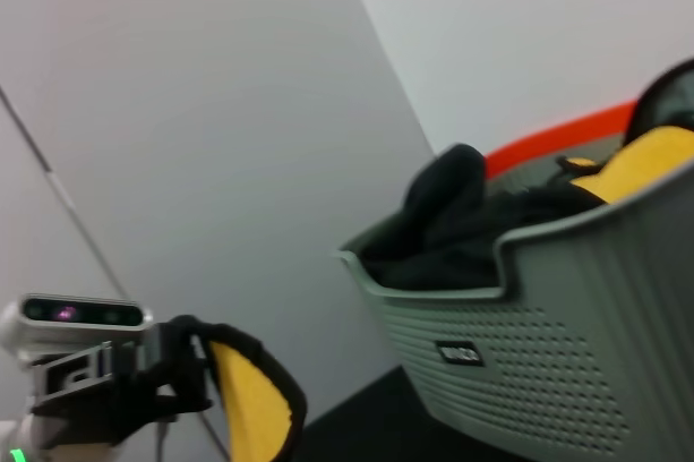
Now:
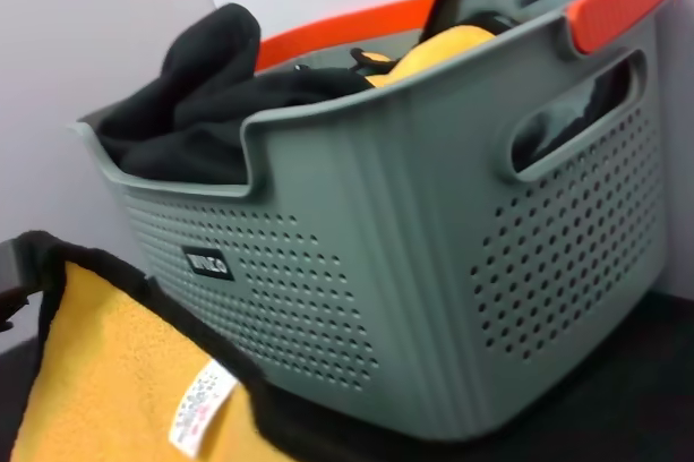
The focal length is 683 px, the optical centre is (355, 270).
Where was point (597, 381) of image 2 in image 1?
out of view
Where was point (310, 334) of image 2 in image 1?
[561, 407]
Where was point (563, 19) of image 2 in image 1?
out of view
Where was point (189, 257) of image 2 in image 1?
[442, 350]
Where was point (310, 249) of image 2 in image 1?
[558, 334]
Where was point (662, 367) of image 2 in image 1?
out of view
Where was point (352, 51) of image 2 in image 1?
[557, 159]
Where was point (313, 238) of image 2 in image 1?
[559, 325]
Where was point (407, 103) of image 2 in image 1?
[634, 213]
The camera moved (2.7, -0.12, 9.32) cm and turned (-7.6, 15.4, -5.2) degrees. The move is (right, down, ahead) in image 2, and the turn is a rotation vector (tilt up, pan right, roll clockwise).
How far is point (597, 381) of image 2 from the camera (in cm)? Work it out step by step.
Match in image 1: out of view, so can't triangulate
Depth by eye ≈ 37.3 cm
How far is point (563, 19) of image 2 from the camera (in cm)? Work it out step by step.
Match in image 1: out of view, so can't triangulate
Depth by eye ≈ 30.0 cm
